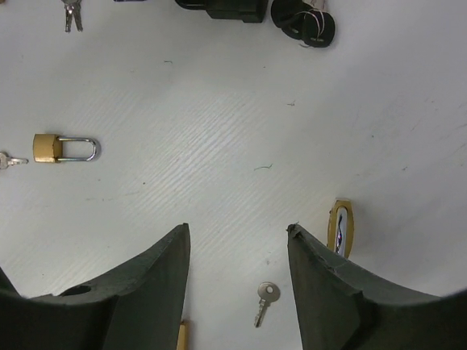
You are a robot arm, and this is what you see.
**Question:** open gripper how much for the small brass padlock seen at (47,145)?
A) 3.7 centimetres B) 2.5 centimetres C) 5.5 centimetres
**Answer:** B

